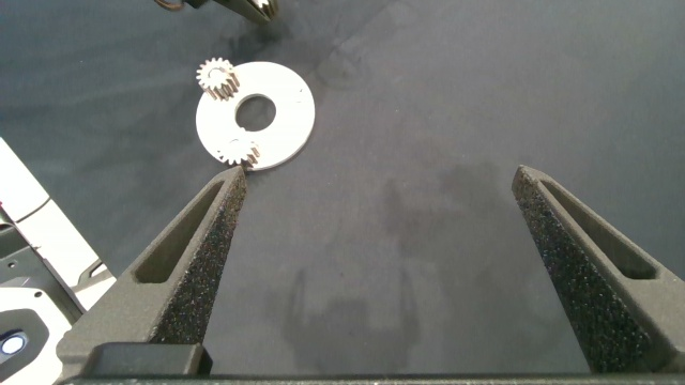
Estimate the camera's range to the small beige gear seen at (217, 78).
Looks like 39.0 cm.
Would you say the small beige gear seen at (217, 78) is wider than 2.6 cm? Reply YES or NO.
YES
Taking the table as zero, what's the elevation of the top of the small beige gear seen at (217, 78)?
Its top is 3.3 cm up.
